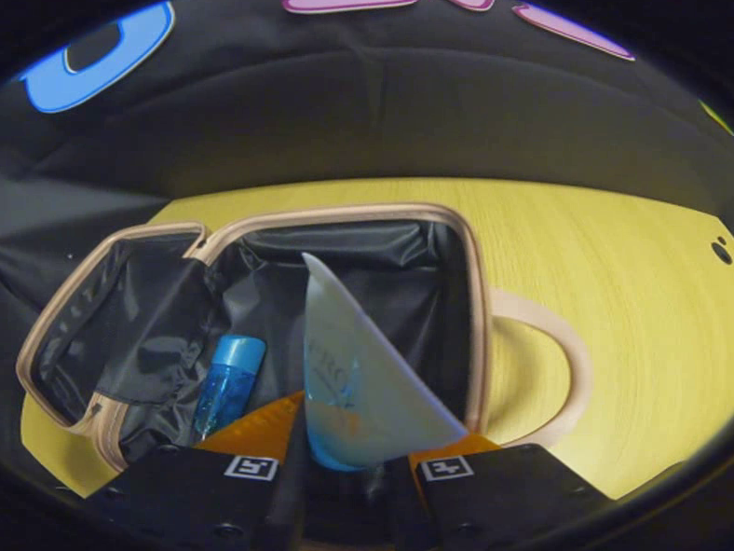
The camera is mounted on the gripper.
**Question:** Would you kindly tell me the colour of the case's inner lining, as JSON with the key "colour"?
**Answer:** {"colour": "black"}

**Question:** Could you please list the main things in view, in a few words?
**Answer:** Open case, tube, bottle, gripper, table

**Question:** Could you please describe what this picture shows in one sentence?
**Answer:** A gripper holds a pale tube with a blue cap over an open, dark-lined case that has a small blue bottle inside, on a yellow wood-grain surface.

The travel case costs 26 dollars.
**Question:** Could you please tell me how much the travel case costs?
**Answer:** The travel case costs 26 dollars.

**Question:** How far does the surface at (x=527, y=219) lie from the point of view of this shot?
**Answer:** about 11.2 in

